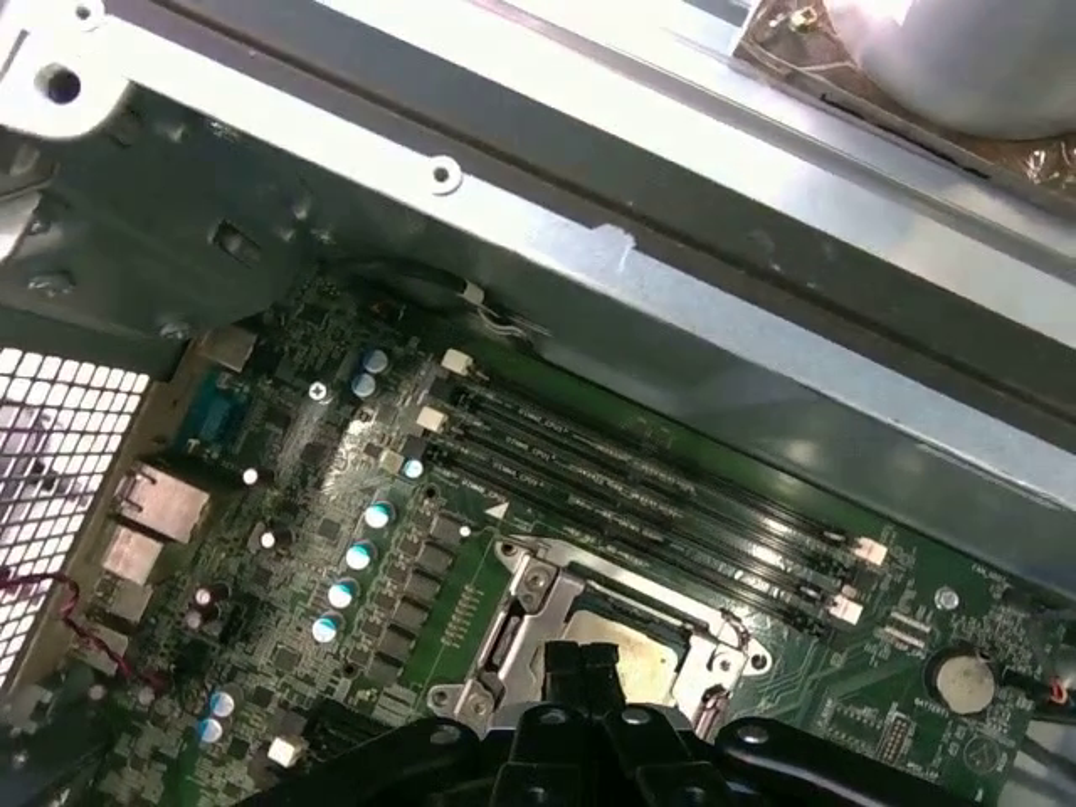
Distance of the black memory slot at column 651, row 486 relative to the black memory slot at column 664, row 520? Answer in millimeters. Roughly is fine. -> 12 millimetres
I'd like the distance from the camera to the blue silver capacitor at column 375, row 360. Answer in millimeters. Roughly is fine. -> 223 millimetres
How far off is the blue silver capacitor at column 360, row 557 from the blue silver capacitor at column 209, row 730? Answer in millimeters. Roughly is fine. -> 75 millimetres
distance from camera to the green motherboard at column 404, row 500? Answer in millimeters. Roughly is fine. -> 229 millimetres
